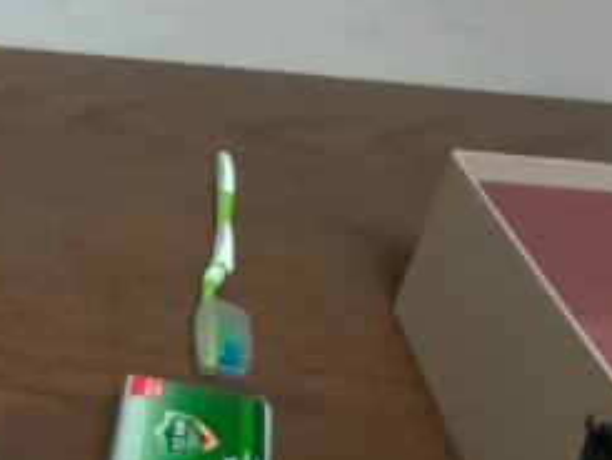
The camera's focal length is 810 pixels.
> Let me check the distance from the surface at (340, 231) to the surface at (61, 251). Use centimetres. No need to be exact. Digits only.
16
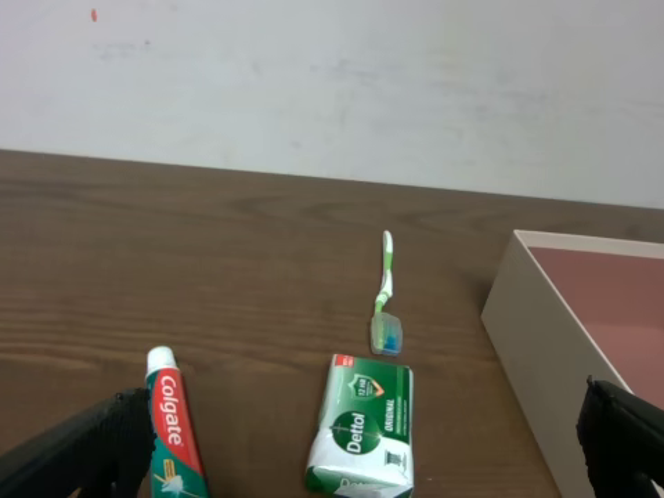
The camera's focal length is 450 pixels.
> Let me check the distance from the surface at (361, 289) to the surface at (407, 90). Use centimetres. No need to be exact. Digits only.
29
